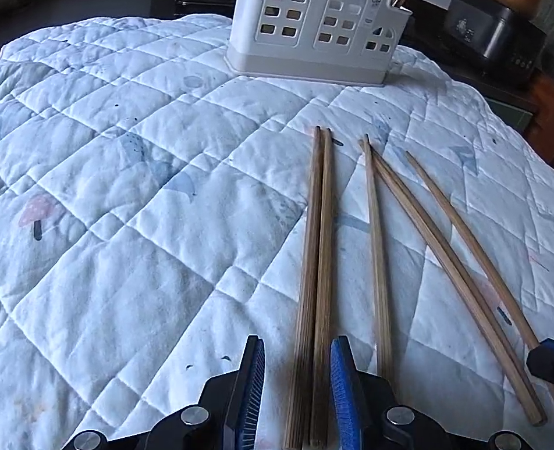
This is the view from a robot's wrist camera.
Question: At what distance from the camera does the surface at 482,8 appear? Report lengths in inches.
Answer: 30.7 inches

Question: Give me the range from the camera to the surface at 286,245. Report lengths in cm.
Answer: 18.9 centimeters

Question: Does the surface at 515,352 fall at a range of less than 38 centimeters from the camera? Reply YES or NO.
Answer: YES

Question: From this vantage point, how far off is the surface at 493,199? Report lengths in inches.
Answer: 11.1 inches

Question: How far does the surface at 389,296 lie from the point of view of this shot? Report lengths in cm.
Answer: 17.7 centimeters

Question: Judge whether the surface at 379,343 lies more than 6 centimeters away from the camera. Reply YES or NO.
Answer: YES

